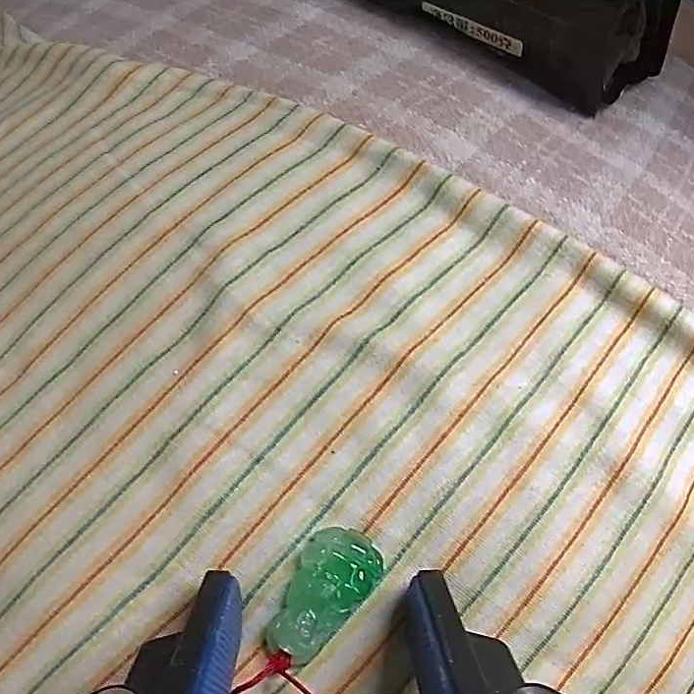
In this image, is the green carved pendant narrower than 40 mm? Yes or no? yes
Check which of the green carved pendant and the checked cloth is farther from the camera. checked cloth
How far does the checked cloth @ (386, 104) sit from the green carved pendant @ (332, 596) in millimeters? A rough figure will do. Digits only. 159
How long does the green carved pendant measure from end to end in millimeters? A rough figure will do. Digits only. 31
